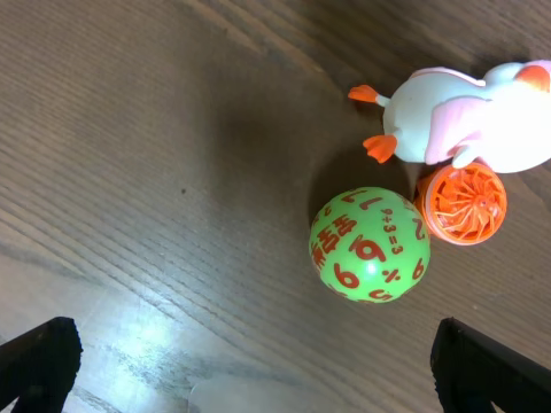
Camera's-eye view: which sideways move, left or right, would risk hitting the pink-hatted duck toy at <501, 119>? right
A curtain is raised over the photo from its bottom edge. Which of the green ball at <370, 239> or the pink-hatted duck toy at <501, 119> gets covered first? the green ball
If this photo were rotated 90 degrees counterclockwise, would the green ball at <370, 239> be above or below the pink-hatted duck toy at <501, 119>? below
